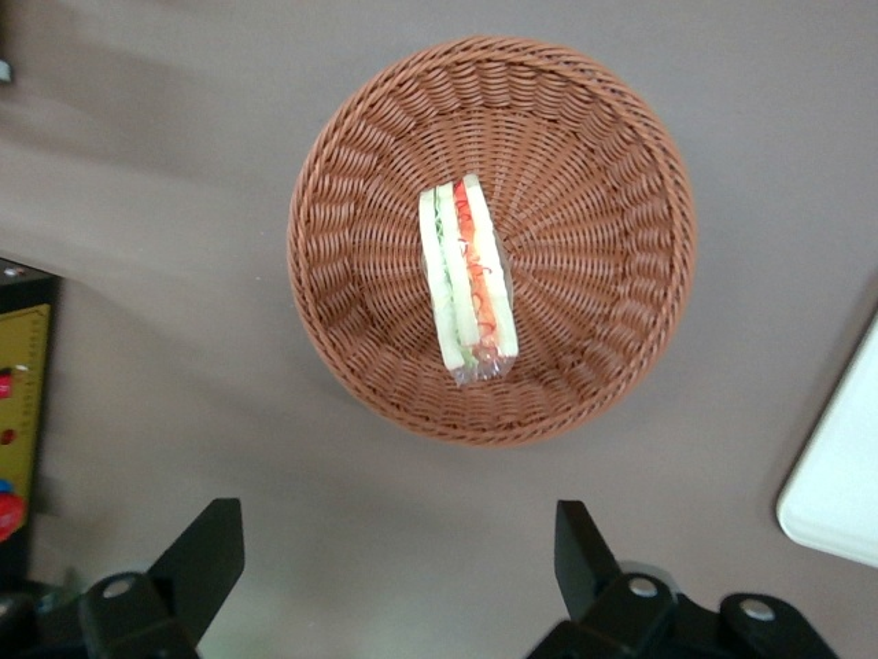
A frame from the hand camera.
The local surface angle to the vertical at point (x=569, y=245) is 81°.
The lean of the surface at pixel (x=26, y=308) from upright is 1°.
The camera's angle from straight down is 15°.
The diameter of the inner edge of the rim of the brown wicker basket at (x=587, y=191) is 27.5 centimeters.
